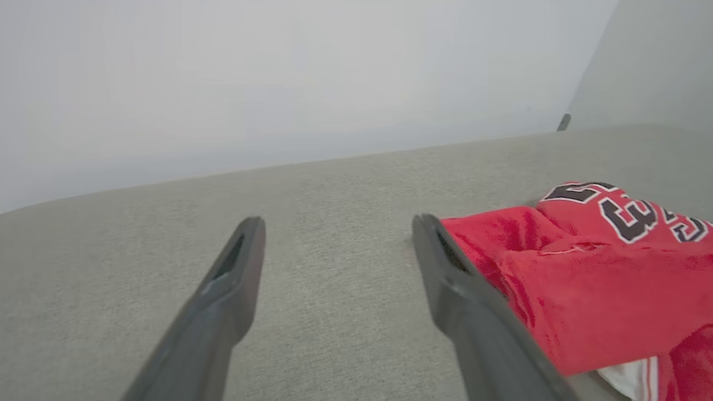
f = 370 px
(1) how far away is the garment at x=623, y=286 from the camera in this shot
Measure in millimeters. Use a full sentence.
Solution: The z-distance from the camera to the garment at x=623, y=286 is 284 mm.
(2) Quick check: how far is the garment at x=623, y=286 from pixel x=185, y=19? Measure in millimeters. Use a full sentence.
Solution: As the crow flies, the garment at x=623, y=286 to pixel x=185, y=19 is 517 mm.
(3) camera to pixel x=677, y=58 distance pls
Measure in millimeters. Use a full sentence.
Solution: The estimated depth of pixel x=677, y=58 from the camera is 916 mm.
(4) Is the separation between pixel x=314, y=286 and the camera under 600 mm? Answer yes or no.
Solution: yes
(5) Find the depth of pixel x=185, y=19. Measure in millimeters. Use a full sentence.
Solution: Along the camera's viewing axis, pixel x=185, y=19 is 427 mm out.
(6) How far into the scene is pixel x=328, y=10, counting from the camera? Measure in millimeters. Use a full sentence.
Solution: Pixel x=328, y=10 appears at a camera distance of 483 mm.
